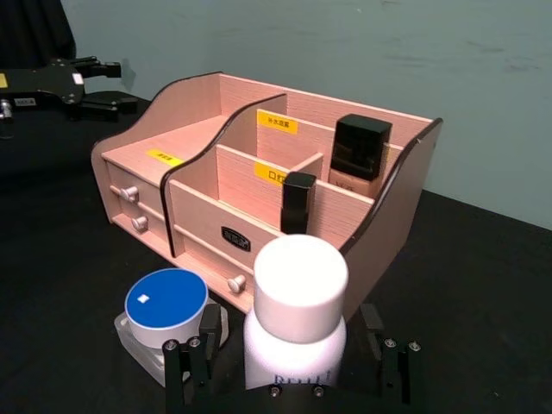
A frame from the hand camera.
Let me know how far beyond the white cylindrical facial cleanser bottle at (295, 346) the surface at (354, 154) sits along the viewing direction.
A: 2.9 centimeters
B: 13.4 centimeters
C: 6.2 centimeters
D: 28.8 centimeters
B: 13.4 centimeters
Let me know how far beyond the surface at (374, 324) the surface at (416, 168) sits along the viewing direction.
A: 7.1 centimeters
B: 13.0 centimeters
B: 13.0 centimeters
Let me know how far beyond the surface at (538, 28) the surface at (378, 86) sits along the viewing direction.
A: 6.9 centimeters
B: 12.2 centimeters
B: 12.2 centimeters
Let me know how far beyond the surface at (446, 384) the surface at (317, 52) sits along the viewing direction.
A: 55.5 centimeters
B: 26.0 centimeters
B: 26.0 centimeters
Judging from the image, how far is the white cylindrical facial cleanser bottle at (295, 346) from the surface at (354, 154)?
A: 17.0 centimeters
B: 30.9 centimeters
A: 17.0 centimeters
